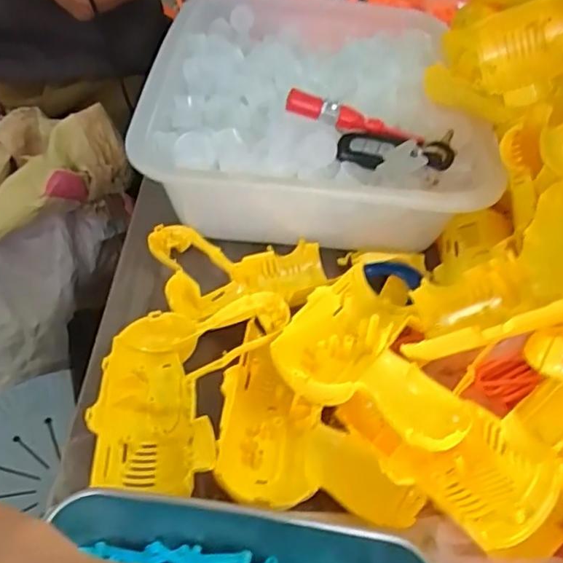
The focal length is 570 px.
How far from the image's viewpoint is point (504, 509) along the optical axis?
0.293 metres

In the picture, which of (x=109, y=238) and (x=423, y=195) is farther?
(x=109, y=238)

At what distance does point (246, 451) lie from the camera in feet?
1.156

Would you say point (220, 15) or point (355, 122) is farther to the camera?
point (220, 15)

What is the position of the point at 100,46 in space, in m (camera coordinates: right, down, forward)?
(-0.269, -0.348, 0.849)

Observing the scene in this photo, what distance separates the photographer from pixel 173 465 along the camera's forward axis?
345 mm

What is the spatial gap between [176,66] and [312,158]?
0.662 feet

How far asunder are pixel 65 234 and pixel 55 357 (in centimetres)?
16.6

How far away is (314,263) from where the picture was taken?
460 mm

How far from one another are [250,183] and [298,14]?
0.349 metres

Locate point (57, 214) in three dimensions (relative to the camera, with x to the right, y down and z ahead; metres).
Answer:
(-0.284, -0.085, 0.725)

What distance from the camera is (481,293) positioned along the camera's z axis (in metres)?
0.365

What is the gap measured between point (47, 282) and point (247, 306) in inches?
17.04

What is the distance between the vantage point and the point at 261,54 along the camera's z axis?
1.832 ft

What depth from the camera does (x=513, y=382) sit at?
38.3 centimetres

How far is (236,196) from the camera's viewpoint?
43.0 cm

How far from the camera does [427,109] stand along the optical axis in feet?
1.602

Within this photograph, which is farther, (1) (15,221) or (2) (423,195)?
(1) (15,221)

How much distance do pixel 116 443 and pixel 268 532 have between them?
10.9cm

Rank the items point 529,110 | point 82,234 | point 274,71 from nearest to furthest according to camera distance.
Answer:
point 529,110 < point 274,71 < point 82,234

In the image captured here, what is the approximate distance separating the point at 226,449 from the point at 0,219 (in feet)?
1.472

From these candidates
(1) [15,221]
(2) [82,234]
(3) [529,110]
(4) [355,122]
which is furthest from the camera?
(2) [82,234]

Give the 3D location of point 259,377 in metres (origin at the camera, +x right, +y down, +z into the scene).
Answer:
(-0.015, 0.065, 0.386)
